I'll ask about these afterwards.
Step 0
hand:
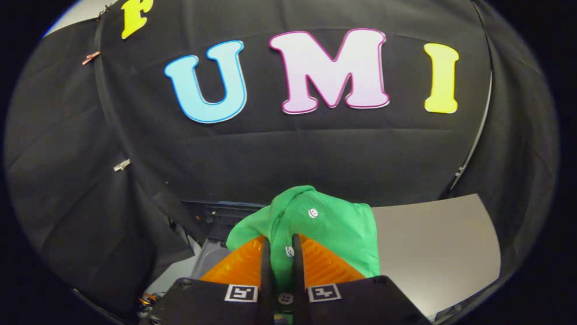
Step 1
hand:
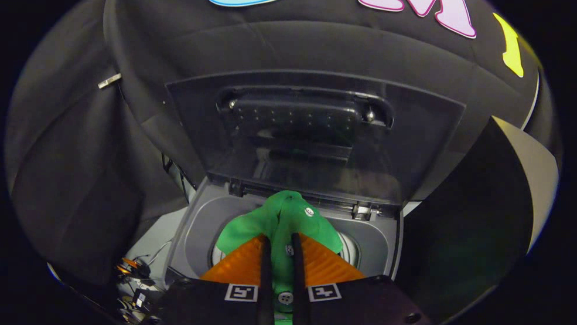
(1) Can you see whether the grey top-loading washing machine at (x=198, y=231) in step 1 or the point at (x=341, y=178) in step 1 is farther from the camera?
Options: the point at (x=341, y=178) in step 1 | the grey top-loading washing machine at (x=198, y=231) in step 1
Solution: the grey top-loading washing machine at (x=198, y=231) in step 1
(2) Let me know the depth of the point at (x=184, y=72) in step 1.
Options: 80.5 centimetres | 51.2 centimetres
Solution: 51.2 centimetres
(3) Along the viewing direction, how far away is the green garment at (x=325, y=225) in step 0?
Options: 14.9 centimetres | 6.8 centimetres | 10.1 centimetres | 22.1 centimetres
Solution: 14.9 centimetres
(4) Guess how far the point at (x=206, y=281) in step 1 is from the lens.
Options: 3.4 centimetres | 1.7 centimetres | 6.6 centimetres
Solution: 6.6 centimetres
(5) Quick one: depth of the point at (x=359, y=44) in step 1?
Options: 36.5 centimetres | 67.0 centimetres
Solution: 36.5 centimetres
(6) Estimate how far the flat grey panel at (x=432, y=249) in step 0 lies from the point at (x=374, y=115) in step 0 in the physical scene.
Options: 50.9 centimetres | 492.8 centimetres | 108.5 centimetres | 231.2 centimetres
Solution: 50.9 centimetres
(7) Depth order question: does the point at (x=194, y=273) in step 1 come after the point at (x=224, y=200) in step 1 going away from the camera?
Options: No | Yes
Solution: No
